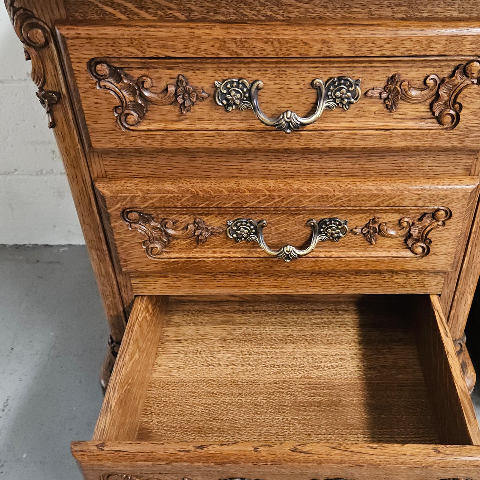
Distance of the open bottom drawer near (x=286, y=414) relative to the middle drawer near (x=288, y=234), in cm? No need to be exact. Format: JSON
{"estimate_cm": 21}
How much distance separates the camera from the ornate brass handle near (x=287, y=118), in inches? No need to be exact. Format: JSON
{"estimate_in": 32}
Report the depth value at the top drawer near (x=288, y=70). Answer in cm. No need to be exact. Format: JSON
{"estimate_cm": 79}
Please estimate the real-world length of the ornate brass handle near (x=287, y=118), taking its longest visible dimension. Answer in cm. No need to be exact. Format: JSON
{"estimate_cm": 13}
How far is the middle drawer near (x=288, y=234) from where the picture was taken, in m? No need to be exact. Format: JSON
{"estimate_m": 0.91}
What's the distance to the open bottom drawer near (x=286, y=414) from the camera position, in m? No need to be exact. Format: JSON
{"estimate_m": 0.96}
